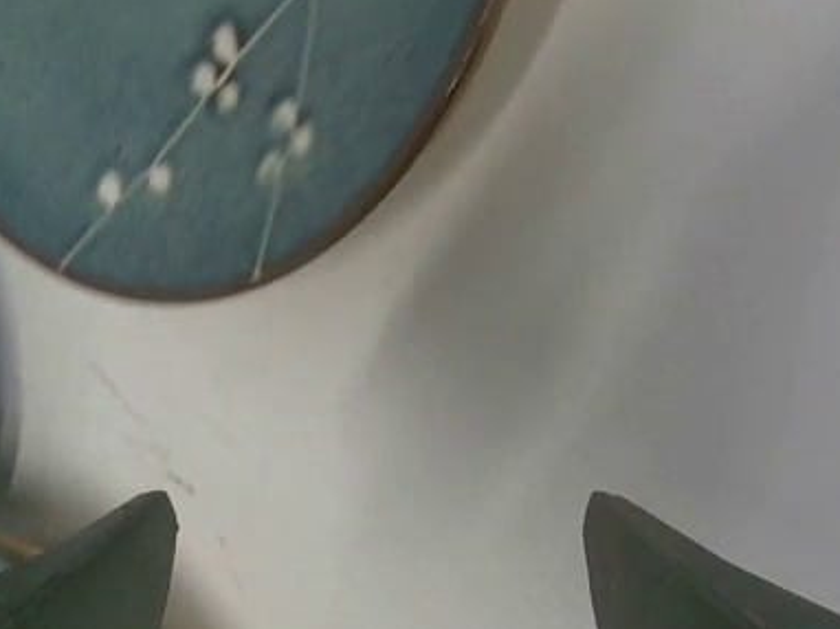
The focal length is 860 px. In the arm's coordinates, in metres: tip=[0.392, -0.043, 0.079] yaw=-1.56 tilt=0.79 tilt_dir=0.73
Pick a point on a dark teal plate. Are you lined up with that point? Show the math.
Dark teal plate: pixel (170, 62)
Going straight down, the gripper lands at: (528, 427)
Gap right in the picture ~ -0.093 m
Gap up in the picture ~ 0.082 m
Picture right, in the arm's axes = (cos(yaw), sin(yaw)) = (cos(-1.56), sin(-1.56)) = (0.011, -1.000)
Picture up, in the arm's axes = (-sin(yaw), cos(yaw)) = (1.000, 0.011)
Move = gap right * picture right + gap up * picture up = -0.093 * (0.011, -1.000) + 0.082 * (1.000, 0.011) = (0.081, 0.094) m
New position = tip + move = (0.392, -0.043) + (0.081, 0.094) = (0.473, 0.051) m
Distance to move = sqrt(0.081**2 + 0.094**2) = 0.124 m
Lined up (within 0.02 m)? 0.124 >= 0.02, so no
